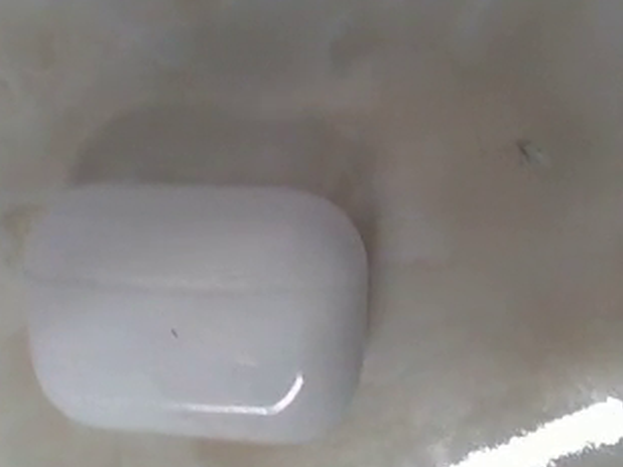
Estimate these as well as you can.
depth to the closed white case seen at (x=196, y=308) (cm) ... 13.7
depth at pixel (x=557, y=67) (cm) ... 13.2
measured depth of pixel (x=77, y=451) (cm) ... 16.2
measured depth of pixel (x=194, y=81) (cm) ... 14.3
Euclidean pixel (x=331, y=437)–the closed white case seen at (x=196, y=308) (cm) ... 3.8
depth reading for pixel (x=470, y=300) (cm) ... 14.3
